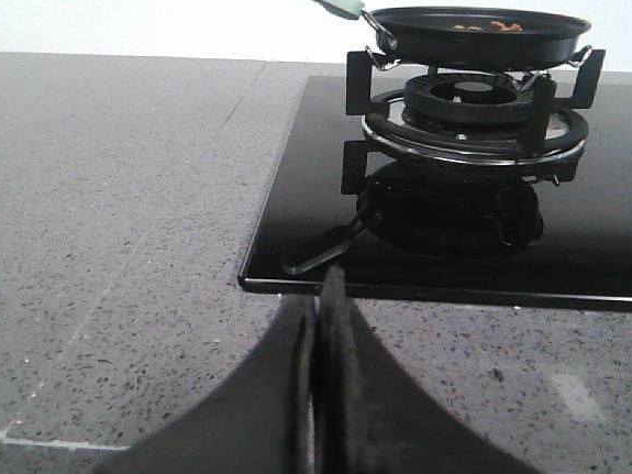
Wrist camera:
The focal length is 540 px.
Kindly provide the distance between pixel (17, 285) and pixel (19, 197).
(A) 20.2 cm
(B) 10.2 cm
(B)

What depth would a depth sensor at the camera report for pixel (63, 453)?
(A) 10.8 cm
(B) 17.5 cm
(B)

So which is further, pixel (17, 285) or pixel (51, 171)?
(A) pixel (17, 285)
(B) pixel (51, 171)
(B)

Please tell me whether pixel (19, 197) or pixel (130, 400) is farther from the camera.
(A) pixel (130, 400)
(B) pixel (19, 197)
(B)

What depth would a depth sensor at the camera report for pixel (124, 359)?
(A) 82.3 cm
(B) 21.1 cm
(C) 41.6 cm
(B)

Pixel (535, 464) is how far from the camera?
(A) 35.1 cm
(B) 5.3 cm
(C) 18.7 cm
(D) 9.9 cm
(C)

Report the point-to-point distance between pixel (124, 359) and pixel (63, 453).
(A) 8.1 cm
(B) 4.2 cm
(B)

